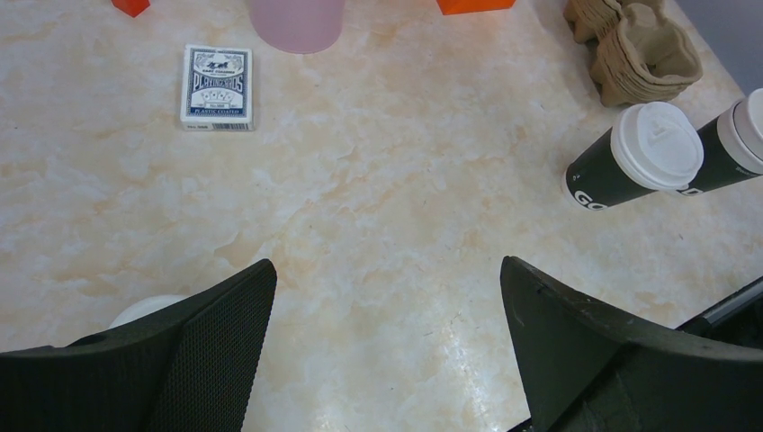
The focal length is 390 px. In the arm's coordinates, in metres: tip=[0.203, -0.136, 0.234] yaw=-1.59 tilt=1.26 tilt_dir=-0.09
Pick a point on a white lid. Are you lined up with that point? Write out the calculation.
White lid: at (658, 152)
Where the gripper would land if lowered vertically: (334, 328)
Error right in the image ≈ 0.276 m
Error up in the image ≈ 0.147 m
Image right, in the arm's axes = (cos(yaw), sin(yaw)) = (cos(-1.59), sin(-1.59)) = (-0.019, -1.000)
Image up, in the arm's axes = (-sin(yaw), cos(yaw)) = (1.000, -0.019)
Move = error right × image right + error up × image up = 0.276 × (-0.019, -1.000) + 0.147 × (1.000, -0.019) = (0.142, -0.279) m
New position = tip + move = (0.203, -0.136) + (0.142, -0.279) = (0.345, -0.415) m
Length of the move = √(0.142² + (-0.279)²) = 0.313 m
Lined up (within 0.02 m)? 0.313 ≥ 0.02, so no
